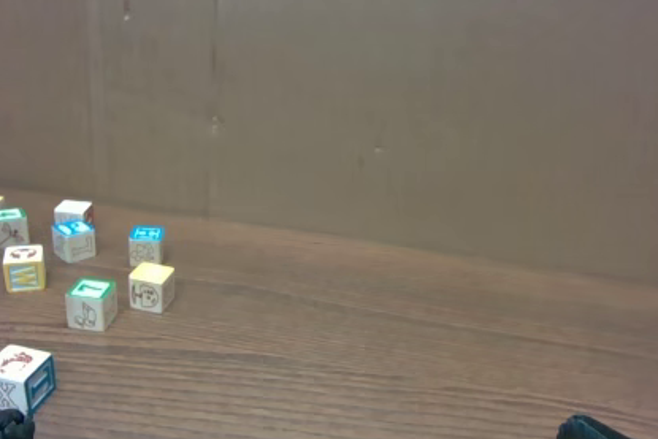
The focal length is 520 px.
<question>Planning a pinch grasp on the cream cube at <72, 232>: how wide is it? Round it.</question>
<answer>approx. 4 cm</answer>
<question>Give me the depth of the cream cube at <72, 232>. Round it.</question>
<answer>approx. 50 cm</answer>
